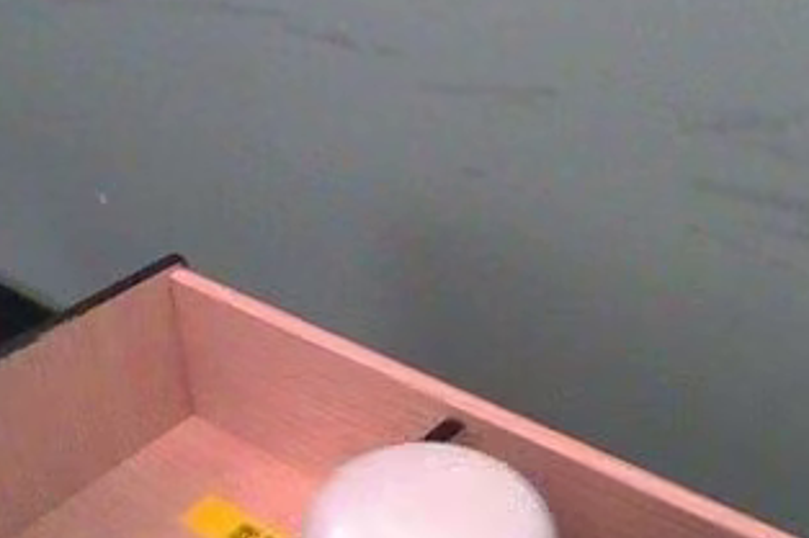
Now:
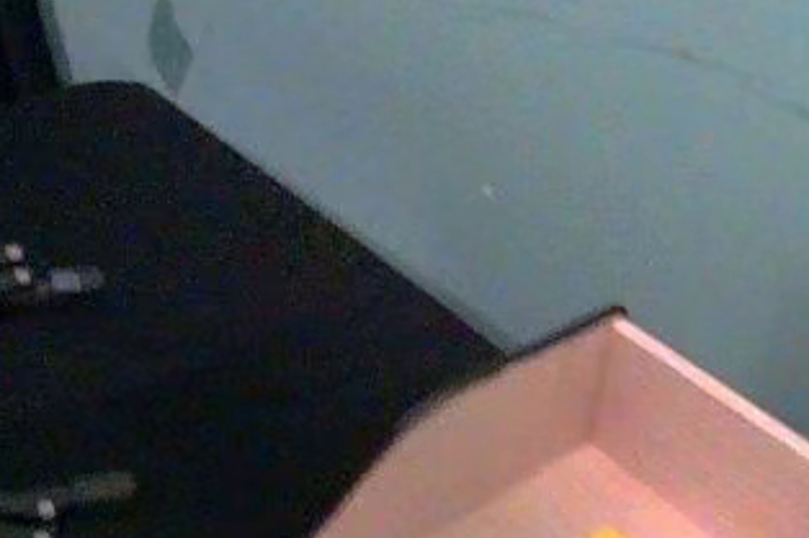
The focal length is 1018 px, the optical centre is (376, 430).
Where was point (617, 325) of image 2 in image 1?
[175, 275]
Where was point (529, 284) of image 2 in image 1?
hidden
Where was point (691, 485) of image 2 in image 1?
[287, 430]
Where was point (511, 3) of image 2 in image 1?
out of view
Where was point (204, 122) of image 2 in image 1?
out of view
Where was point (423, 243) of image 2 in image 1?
[60, 272]
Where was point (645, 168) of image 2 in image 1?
[226, 136]
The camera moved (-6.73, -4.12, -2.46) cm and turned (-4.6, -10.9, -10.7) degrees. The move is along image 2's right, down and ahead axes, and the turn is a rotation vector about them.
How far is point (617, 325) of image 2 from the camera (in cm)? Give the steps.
Same point in image 1: (175, 275)
Lens distortion: small
Without the rotation = (175, 275) rotated by (4.6, 10.9, 10.7) degrees = (408, 177)
Parallax in x = 408 - 617 = -209 px
Pixels from centre = 408 - 376 = 32 px
Depth = (focal length * move right - pixels from centre * move ahead) / parallax = (1018 * (-6.73) - 32 * (-2.46)) / (-209) = (-6851.14 - (-78.72)) / (-209) = -6772.42 / (-209) = 32.4 cm
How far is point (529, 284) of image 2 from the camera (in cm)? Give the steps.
Same point in image 1: hidden, so can't triangulate
Depth ~ 50.6 cm
